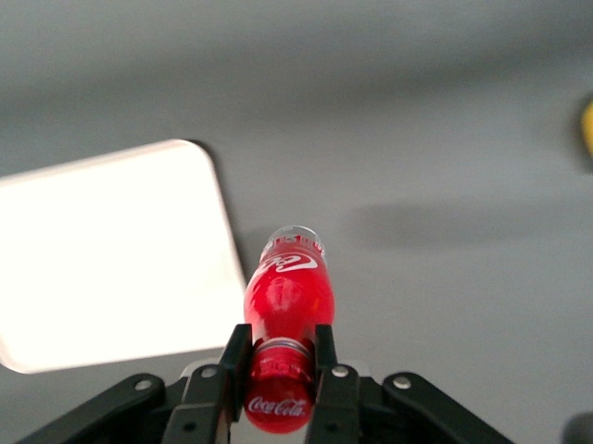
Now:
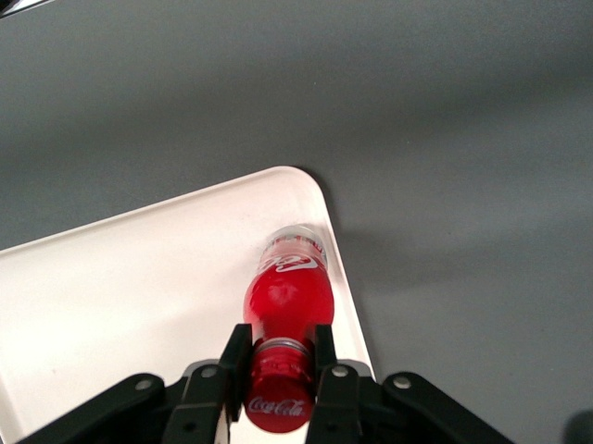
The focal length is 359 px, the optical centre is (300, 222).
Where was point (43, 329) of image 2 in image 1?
[12, 251]
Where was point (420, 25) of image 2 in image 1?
[291, 41]
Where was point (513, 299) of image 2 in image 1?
[352, 252]
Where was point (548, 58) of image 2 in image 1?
[385, 76]
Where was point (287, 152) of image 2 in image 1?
[191, 131]
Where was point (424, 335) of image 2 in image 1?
hidden
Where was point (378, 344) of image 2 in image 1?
hidden
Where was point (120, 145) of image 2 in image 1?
[66, 116]
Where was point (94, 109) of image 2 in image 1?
[44, 86]
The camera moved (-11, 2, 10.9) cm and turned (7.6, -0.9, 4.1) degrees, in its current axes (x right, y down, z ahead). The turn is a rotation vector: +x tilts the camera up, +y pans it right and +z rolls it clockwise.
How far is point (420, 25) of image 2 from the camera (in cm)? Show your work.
In image 1: (291, 41)
Lens distortion: small
Corrected for the turn = (291, 41) rotated by (-7.6, 0.9, -4.1) degrees = (286, 98)
Parallax in x = 286 - 420 = -134 px
Pixels from centre = 286 - 300 = -14 px
Depth = (focal length * move right - pixels from centre * move ahead) / parallax = (359 * (-11) - (-14) * 10.9) / (-134) = (-3949 - (-152.6)) / (-134) = -3796.4 / (-134) = 28.3 cm
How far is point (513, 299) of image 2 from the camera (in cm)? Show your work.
In image 1: (352, 252)
Lens distortion: small
Corrected for the turn = (352, 252) rotated by (-7.6, 0.9, -4.1) degrees = (363, 297)
Parallax in x = 363 - 513 = -150 px
Pixels from centre = 363 - 300 = 63 px
Depth = (focal length * move right - pixels from centre * move ahead) / parallax = (359 * (-11) - 63 * 10.9) / (-150) = (-3949 - 686.7) / (-150) = -4635.7 / (-150) = 30.9 cm
